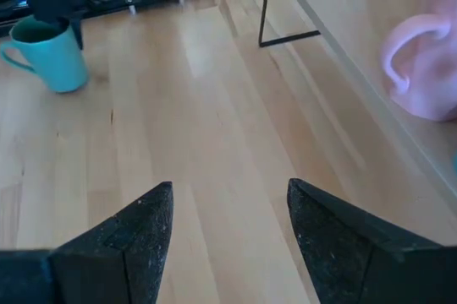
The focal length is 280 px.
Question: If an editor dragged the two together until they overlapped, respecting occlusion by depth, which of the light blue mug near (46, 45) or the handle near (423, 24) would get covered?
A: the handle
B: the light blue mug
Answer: B

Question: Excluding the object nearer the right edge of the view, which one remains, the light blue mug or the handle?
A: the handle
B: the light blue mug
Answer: B

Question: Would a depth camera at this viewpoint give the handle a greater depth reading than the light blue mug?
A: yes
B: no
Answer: B

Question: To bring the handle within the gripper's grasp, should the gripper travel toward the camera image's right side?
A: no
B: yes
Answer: B

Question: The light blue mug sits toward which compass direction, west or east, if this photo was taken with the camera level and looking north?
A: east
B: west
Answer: B

